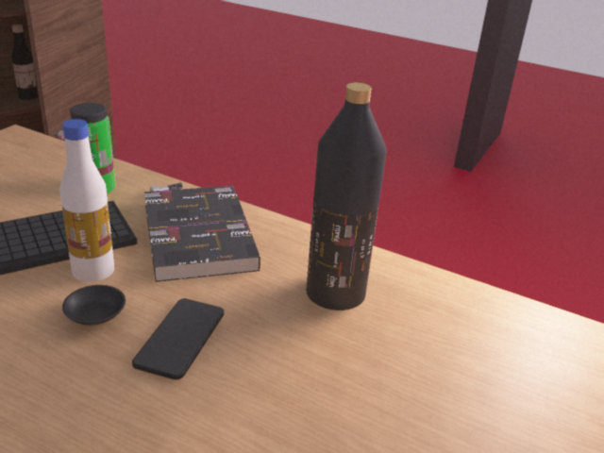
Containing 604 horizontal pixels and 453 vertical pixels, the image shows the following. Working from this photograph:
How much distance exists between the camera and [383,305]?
36.73 inches

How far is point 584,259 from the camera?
2662 mm

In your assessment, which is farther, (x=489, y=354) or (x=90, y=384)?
(x=489, y=354)

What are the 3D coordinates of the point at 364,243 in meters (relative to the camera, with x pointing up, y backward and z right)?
(-0.023, -0.869, 0.084)

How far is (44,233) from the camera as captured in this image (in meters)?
1.00

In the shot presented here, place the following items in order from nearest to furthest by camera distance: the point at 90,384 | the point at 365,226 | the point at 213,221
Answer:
the point at 90,384 → the point at 365,226 → the point at 213,221

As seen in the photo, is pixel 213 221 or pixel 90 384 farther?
pixel 213 221

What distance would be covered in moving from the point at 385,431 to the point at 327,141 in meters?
0.35

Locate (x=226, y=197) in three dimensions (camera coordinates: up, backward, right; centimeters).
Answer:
(4.9, -111.6, -12.8)

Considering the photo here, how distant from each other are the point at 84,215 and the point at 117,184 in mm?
316

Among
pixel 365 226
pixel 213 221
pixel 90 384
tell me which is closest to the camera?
pixel 90 384

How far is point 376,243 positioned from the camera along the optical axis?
266.5 centimetres

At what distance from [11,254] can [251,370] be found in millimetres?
418

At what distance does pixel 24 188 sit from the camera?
3.783 ft

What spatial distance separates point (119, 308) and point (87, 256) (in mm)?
96

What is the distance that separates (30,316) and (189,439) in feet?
1.00

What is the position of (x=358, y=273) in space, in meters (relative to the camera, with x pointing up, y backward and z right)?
(-0.064, -0.891, 0.077)

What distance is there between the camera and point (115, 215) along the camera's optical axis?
1062 millimetres

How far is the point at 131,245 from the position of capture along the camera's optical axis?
1.02 metres

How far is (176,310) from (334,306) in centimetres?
21.8

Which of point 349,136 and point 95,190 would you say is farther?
point 95,190

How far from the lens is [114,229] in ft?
3.38

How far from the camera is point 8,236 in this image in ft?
3.25
